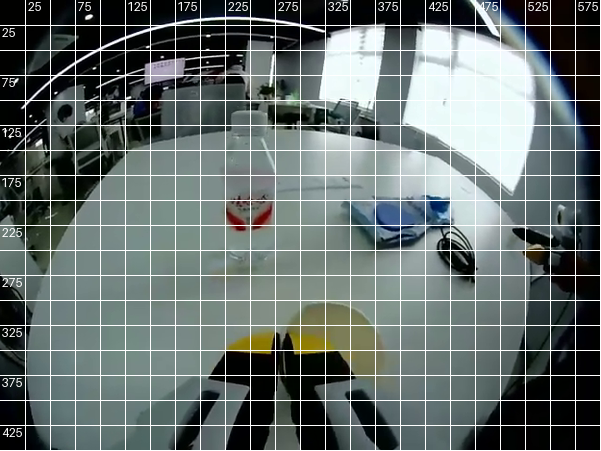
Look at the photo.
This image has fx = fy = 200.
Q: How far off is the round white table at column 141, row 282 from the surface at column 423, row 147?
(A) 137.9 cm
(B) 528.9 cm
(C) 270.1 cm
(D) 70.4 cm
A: C
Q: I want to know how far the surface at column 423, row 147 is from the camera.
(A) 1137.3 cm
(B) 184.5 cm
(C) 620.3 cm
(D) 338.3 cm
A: B
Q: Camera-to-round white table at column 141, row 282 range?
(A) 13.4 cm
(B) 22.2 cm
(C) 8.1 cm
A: B
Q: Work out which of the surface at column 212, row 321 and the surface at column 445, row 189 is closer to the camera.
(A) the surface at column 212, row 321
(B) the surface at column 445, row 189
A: A
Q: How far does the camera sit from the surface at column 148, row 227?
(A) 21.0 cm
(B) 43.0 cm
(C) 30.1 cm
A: C
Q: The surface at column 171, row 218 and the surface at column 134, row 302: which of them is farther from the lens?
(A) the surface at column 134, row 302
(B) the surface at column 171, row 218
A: B
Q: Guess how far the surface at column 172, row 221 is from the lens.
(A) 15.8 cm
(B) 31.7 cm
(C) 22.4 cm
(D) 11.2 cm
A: B
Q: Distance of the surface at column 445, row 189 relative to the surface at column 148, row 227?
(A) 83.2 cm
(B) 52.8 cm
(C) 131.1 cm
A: A
